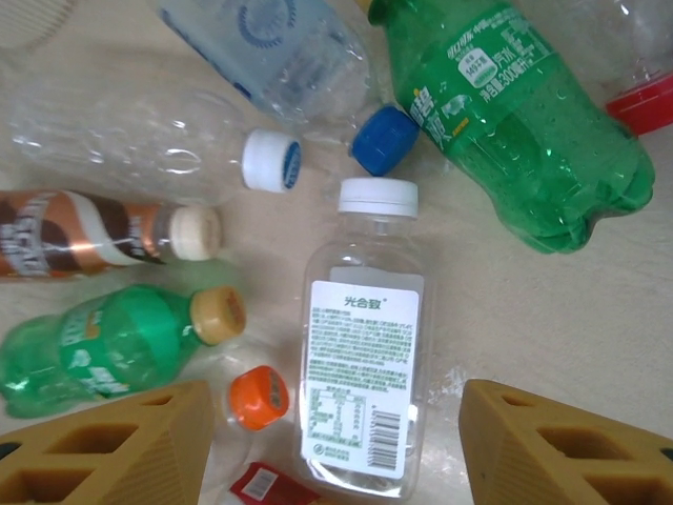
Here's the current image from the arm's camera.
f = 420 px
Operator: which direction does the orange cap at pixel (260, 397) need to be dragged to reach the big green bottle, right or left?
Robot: right
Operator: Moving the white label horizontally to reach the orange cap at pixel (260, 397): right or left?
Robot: left
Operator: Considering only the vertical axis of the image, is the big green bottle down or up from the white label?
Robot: up
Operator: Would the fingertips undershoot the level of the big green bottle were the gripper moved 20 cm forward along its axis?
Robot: No
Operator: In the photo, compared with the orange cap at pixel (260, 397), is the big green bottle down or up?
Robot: up
